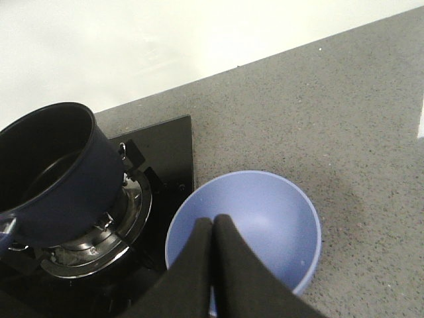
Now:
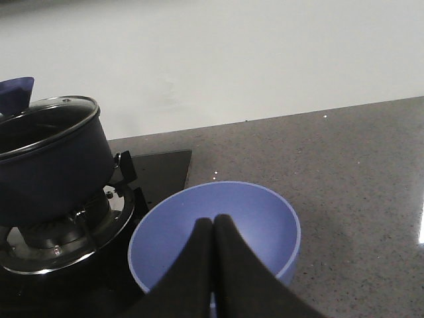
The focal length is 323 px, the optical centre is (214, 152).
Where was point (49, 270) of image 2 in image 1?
[93, 272]
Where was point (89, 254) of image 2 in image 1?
[124, 251]
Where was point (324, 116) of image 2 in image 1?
[319, 49]
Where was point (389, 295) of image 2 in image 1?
[400, 254]
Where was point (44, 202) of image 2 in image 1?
[72, 223]
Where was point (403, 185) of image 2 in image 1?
[407, 130]
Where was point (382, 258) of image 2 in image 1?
[392, 216]
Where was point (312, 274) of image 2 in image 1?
[330, 241]
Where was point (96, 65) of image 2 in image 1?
[67, 40]
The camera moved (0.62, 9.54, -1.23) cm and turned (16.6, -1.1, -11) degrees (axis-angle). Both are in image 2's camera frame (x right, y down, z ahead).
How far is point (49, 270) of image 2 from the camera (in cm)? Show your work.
Match in image 1: (93, 272)
Lens distortion: small
With the camera's turn undone = (93, 272) rotated by (-16.6, 1.1, 11) degrees = (48, 362)
Disparity in y = 362 - 270 = 92 px
Pixels from centre = 362 - 152 = 210 px
Depth = (focal length · move down - pixels from centre · move ahead) / disparity = (323 · 9.54 - 210 · (-1.23)) / 92 = (3081.42 - (-258.3)) / 92 = 3339.72 / 92 = 36.3 cm
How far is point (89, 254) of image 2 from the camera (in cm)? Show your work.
Match in image 1: (124, 251)
Lens distortion: small
With the camera's turn undone = (124, 251) rotated by (-16.6, 1.1, 11) degrees = (90, 343)
Disparity in y = 343 - 254 = 89 px
Pixels from centre = 343 - 152 = 191 px
Depth = (focal length · move down - pixels from centre · move ahead) / disparity = (323 · 9.54 - 191 · (-1.23)) / 89 = (3081.42 - (-234.93)) / 89 = 3316.35 / 89 = 37.3 cm
